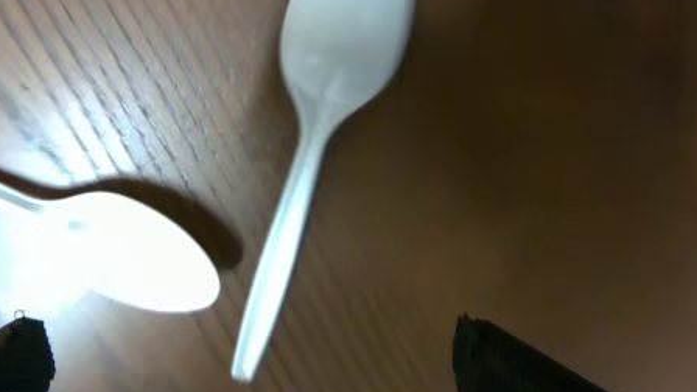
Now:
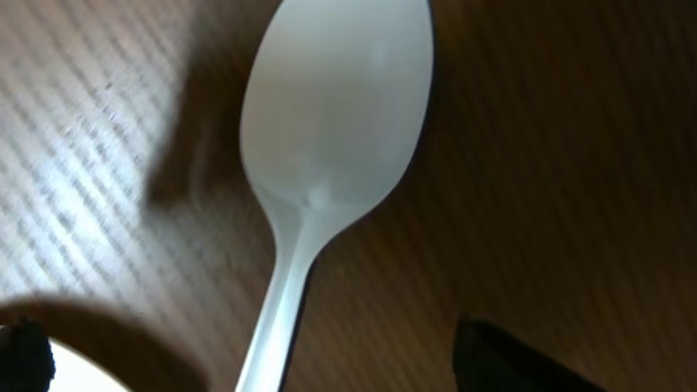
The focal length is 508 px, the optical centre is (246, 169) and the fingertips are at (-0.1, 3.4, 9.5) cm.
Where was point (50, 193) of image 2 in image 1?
[138, 91]
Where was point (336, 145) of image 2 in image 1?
[345, 54]
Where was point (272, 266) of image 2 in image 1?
[297, 144]
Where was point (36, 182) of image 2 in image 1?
[129, 83]
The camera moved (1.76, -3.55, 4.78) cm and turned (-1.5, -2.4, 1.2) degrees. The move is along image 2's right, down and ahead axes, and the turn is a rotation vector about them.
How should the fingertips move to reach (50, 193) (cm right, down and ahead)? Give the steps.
Same point in image 1: (138, 91)
Lens distortion: small
Corrected for the turn = (138, 91) rotated by (1.5, 2.4, -1.2) degrees = (158, 80)
Shift in y = 80 - 193 = -113 px
Pixels from centre = 80 - 169 = -89 px
Depth = (focal length × move down - pixels from centre × move ahead) / shift = (508 × (-3.55) - (-89) × 4.78) / (-113) = (-1803.4 - (-425.42)) / (-113) = -1377.98 / (-113) = 12.2 cm
Right of the camera = (x - centre x) × depth / focal length = (50 - 246) × 12.2 / 508 = -4.7 cm
Down from the camera = (y - centre y) × depth / focal length = (193 - 169) × 12.2 / 508 = 0.6 cm
Offset = (right, down, depth) - fingertips = (-4.7, 0.6, 12.2) - (-0.1, 3.4, 9.5) = (-4.6, -2.8, 2.7) cm
Between the fingers? no
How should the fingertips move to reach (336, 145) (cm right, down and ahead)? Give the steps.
Same point in image 1: (345, 54)
Lens distortion: small
Corrected for the turn = (345, 54) rotated by (1.5, 2.4, -1.2) degrees = (365, 37)
Shift in y = 37 - 145 = -108 px
Pixels from centre = 37 - 169 = -132 px
Depth = (focal length × move down - pixels from centre × move ahead) / shift = (508 × (-3.55) - (-132) × 4.78) / (-108) = (-1803.4 - (-630.96)) / (-108) = -1172.44 / (-108) = 10.9 cm
Right of the camera = (x - centre x) × depth / focal length = (336 - 246) × 10.9 / 508 = 1.9 cm
Down from the camera = (y - centre y) × depth / focal length = (145 - 169) × 10.9 / 508 = -0.5 cm
Offset = (right, down, depth) - fingertips = (1.9, -0.5, 10.9) - (-0.1, 3.4, 9.5) = (2.0, -3.9, 1.4) cm
Between the fingers? no
